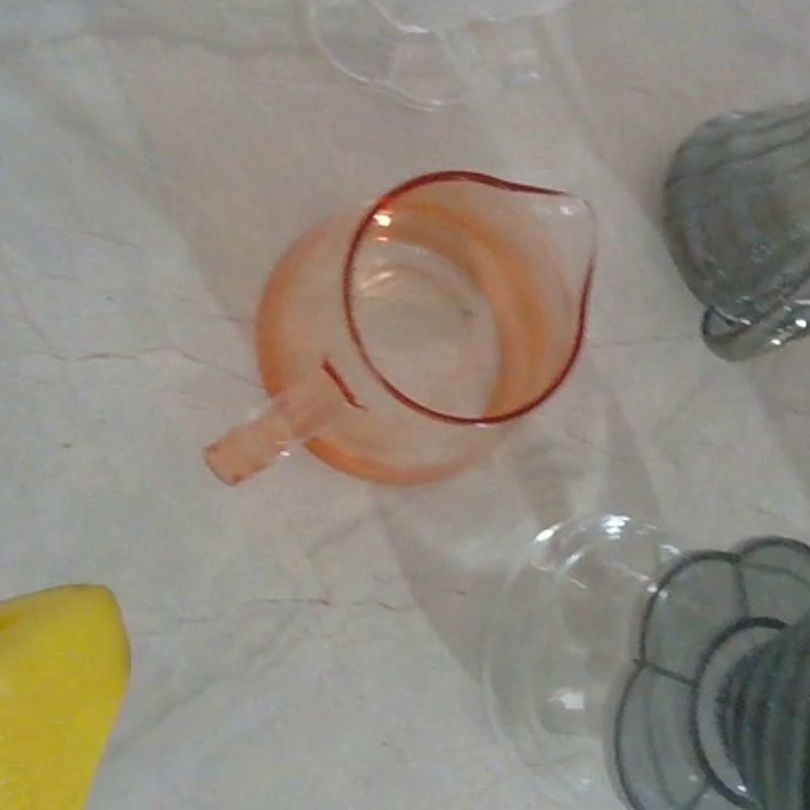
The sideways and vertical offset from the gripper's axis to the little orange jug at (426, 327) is 3.5 cm to the left and 6.3 cm down.
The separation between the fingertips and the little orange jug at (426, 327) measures 22.3 cm.
